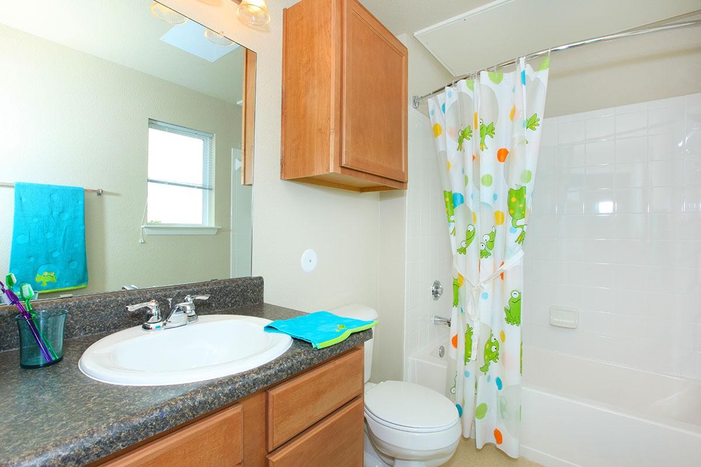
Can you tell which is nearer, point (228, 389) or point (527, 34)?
point (228, 389)

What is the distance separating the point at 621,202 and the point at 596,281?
534 millimetres

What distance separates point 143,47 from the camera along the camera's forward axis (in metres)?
1.04

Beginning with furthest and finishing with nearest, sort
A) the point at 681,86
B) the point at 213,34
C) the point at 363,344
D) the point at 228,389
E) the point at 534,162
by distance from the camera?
the point at 681,86
the point at 534,162
the point at 213,34
the point at 363,344
the point at 228,389

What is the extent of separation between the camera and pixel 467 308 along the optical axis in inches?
66.5

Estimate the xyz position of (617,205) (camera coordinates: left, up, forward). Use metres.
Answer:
(-1.72, 0.18, 2.06)

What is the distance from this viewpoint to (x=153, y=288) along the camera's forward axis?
104 centimetres

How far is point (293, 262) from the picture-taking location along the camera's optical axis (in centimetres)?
152

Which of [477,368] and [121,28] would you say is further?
[477,368]

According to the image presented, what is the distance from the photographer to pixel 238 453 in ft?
2.15

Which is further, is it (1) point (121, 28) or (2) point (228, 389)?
(1) point (121, 28)

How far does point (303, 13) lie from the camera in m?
1.37

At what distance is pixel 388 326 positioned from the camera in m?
1.99

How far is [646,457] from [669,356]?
841 millimetres

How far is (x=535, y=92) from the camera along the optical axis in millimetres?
1516

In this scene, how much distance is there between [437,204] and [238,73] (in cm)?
152

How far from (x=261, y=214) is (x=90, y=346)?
74 cm

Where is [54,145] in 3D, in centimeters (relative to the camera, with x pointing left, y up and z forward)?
(79, 24, 86)

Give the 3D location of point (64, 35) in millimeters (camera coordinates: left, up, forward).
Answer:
(789, 546, 883)

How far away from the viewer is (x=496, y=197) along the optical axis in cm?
162

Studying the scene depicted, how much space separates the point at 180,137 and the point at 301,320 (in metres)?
0.77

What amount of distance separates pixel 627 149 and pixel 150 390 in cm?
268

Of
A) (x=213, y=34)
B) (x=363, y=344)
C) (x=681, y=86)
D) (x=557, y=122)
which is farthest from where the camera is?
(x=557, y=122)
